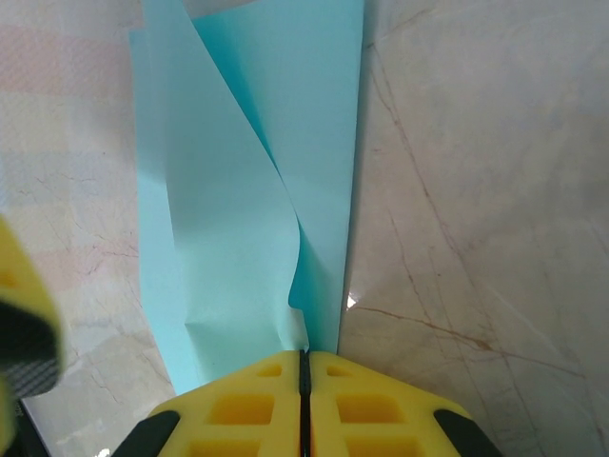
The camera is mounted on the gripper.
Measured from the camera, the surface at 346,213 is 8 cm away.
Out of the surface at 174,329 and the surface at 363,72, closest to the camera is the surface at 363,72.
The distance between the camera and the surface at 60,268 comes out to 22 cm.
The Euclidean distance from the surface at 324,227 to the surface at 406,240 measures 2 cm.
Of the surface at 418,410 and the surface at 324,227, the shallower in depth is the surface at 418,410.
The camera is separated from the surface at 406,240 by 7 cm.
